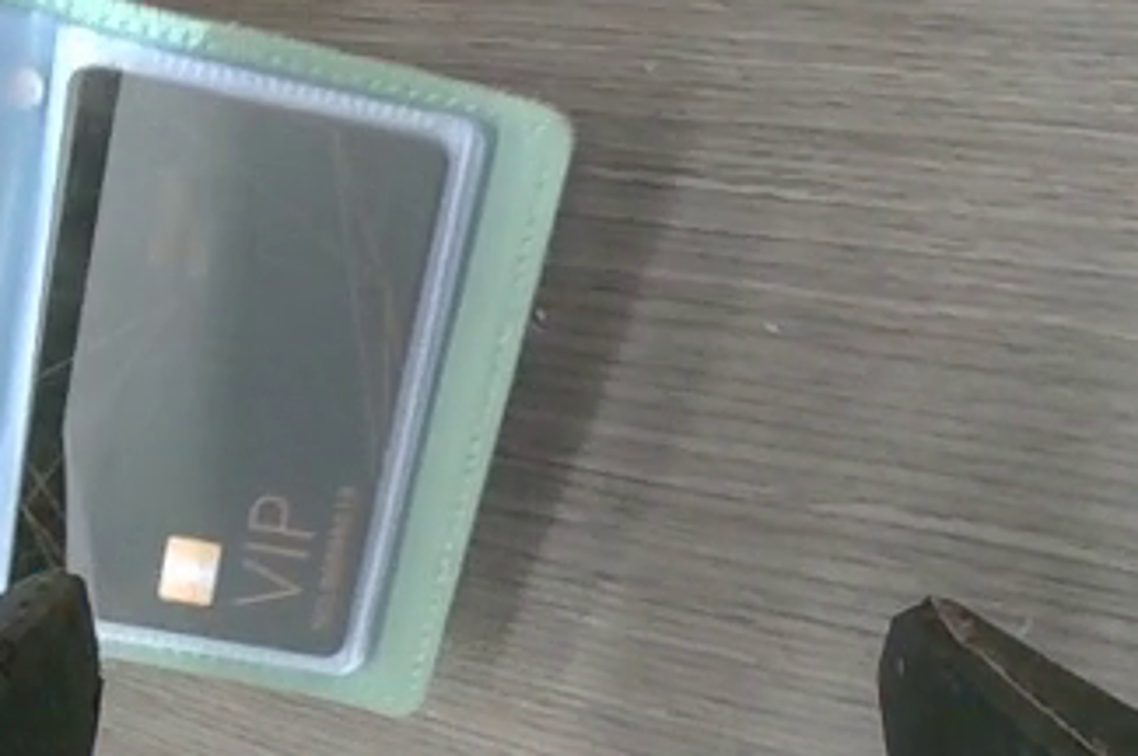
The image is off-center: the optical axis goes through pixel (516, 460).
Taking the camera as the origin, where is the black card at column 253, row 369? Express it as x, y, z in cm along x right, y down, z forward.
-3.9, -1.4, 22.6
